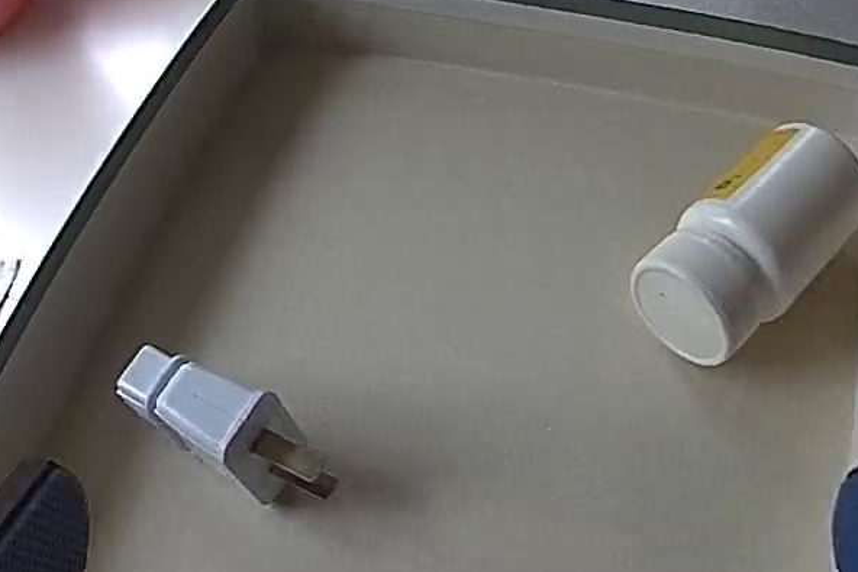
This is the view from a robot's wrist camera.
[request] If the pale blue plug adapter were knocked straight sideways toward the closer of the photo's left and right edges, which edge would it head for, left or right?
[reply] left
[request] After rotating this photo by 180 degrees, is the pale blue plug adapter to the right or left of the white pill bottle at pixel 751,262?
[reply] right
